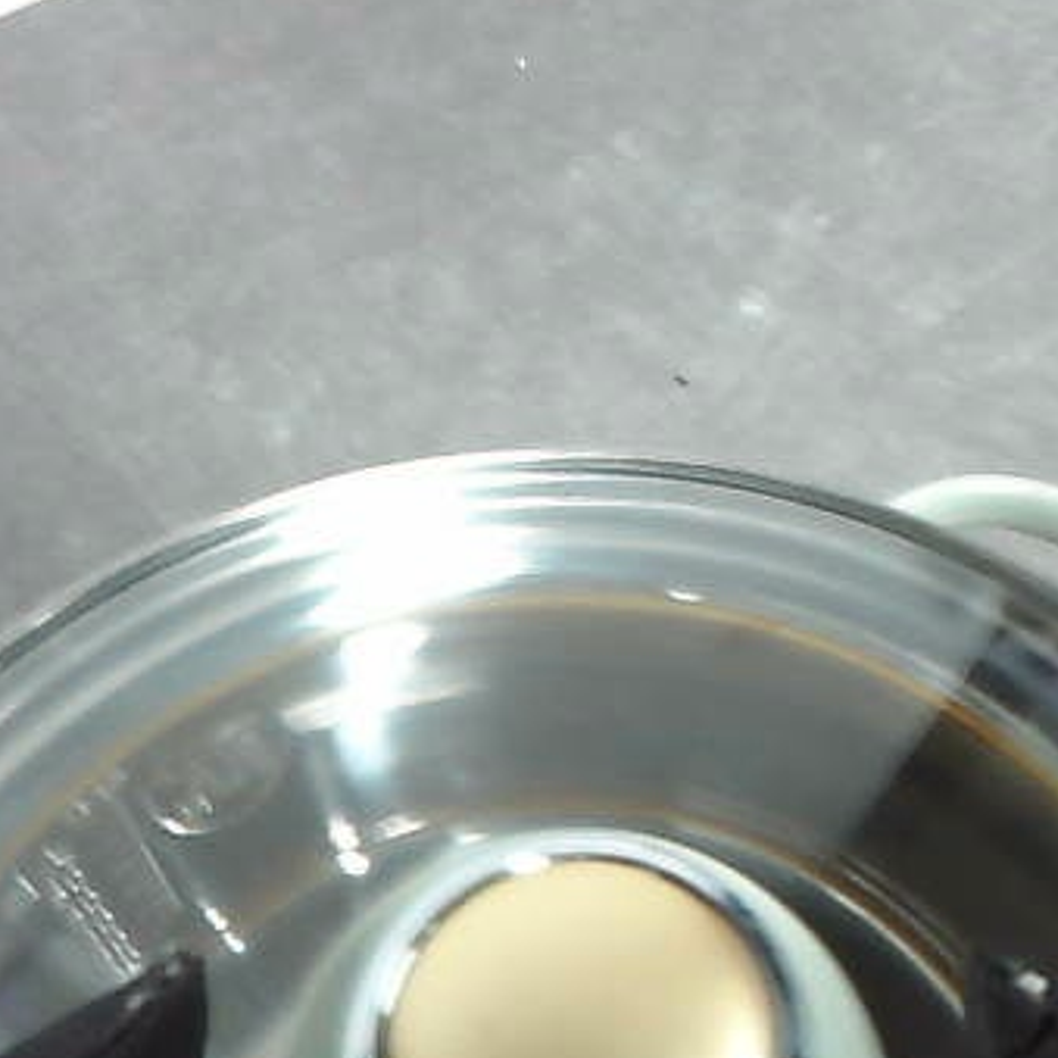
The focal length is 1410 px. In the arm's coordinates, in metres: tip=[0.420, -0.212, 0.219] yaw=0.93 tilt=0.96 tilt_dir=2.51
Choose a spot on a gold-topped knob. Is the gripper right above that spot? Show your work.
Gold-topped knob: at (582, 1034)
Spot straight below the gripper: (588, 1032)
Error right in the picture ≈ -0.001 m
Error up in the picture ≈ -0.001 m
Picture right, in the arm's axes = (cos(yaw), sin(yaw)) = (cos(0.93), sin(0.93)) = (0.598, 0.802)
Picture up, in the arm's axes = (-sin(yaw), cos(yaw)) = (-0.802, 0.598)
Move = error right · picture right + error up · picture up = -0.001 · (0.598, 0.802) + (-0.001) · (-0.802, 0.598) = (0.000, -0.001) m
New position = tip + move = (0.420, -0.212) + (0.000, -0.001) = (0.420, -0.213) m
Distance to move = √(0.000² + (-0.001)²) = 0.001 m
Lined up (within 0.02 m)? 0.001 < 0.02, so yes
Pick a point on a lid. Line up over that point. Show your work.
Lid: at (394, 666)
Spot straight below the gripper: (588, 1032)
Error right in the picture ≈ -0.035 m
Error up in the picture ≈ 0.092 m
Picture right, in the arm's axes = (cos(yaw), sin(yaw)) = (cos(0.93), sin(0.93)) = (0.598, 0.802)
Picture up, in the arm's axes = (-sin(yaw), cos(yaw)) = (-0.802, 0.598)
Move = error right · picture right + error up · picture up = -0.035 · (0.598, 0.802) + 0.092 · (-0.802, 0.598) = (-0.095, 0.027) m
New position = tip + move = (0.420, -0.212) + (-0.095, 0.027) = (0.325, -0.185) m
Distance to move = √((-0.095)² + 0.027²) = 0.099 m
Lined up before the move (within 0.02 m)? 0.099 ≥ 0.02, so no
